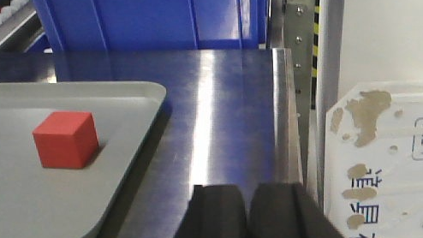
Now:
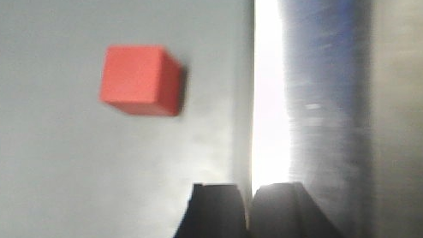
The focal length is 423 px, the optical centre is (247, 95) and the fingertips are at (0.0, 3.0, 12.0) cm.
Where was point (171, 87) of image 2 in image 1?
[86, 147]
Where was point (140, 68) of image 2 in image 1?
[69, 121]
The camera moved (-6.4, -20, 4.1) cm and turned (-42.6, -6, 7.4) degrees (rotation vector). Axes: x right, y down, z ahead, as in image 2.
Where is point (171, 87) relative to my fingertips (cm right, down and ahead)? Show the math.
Same point in image 1: (86, 147)
Lens distortion: small
With the camera's turn undone = (86, 147) rotated by (42.6, 6, -7.4) degrees = (97, -178)
Parallax in y = -178 - 87 = -265 px
Pixels from centre = -178 - 95 = -273 px
Depth = (focal length × move down - pixels from centre × move ahead) / parallax = (423 × (-20) - (-273) × 4.1) / (-265) = (-8460 - (-1119.3)) / (-265) = -7340.7 / (-265) = 27.7 cm
Right of the camera = (x - centre x) × depth / focal length = (171 - 247) × 27.7 / 423 = -5.0 cm
Down from the camera = (y - centre y) × depth / focal length = (87 - 95) × 27.7 / 423 = -0.5 cm
From the fingertips = (right, down, depth) - fingertips = (-5.0, -0.5, 27.7) - (0.0, 3.0, 12.0) = (-5.0, -3.5, 15.7) cm
Between the fingers? no
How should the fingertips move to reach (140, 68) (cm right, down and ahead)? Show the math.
Same point in image 1: (69, 121)
Lens distortion: small
With the camera's turn undone = (69, 121) rotated by (42.6, 6, -7.4) degrees = (66, -211)
Parallax in y = -211 - 68 = -279 px
Pixels from centre = -211 - 95 = -306 px
Depth = (focal length × move down - pixels from centre × move ahead) / parallax = (423 × (-20) - (-306) × 4.1) / (-279) = (-8460 - (-1254.6)) / (-279) = -7205.4 / (-279) = 25.8 cm
Right of the camera = (x - centre x) × depth / focal length = (140 - 247) × 25.8 / 423 = -6.5 cm
Down from the camera = (y - centre y) × depth / focal length = (68 - 95) × 25.8 / 423 = -1.6 cm
From the fingertips = (right, down, depth) - fingertips = (-6.5, -1.6, 25.8) - (0.0, 3.0, 12.0) = (-6.5, -4.6, 13.8) cm
Between the fingers? no
